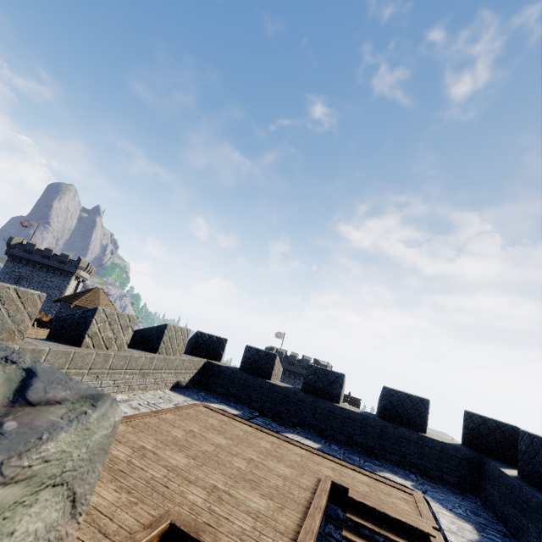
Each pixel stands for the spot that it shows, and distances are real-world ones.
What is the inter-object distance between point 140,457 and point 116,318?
3.63 m

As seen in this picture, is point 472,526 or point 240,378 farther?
point 240,378

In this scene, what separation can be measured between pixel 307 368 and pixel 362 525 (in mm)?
5188

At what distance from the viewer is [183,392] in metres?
9.04

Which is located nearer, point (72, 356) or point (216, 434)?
point (72, 356)

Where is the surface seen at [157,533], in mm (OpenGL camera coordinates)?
(-1235, -2864, -2961)

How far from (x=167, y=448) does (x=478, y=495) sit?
802 centimetres

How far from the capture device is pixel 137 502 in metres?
3.37

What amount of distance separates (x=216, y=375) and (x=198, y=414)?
9.99 ft

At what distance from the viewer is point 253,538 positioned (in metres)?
3.35

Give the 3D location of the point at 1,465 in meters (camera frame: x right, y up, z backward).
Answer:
(-0.51, -0.37, -0.51)

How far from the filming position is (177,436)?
5578 mm

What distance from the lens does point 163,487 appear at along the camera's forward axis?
381 cm

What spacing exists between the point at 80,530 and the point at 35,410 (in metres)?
3.39

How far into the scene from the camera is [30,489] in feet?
1.75

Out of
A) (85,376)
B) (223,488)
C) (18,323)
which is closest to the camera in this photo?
(223,488)

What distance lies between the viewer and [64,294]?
159ft

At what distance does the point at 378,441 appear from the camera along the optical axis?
320 inches

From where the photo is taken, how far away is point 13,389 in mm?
717

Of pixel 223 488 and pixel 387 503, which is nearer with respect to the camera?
pixel 223 488

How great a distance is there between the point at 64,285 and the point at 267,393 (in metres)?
53.5

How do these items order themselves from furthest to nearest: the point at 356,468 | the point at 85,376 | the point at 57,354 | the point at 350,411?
the point at 350,411 → the point at 356,468 → the point at 85,376 → the point at 57,354

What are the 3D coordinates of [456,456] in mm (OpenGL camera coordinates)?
(5097, -5120, -7465)
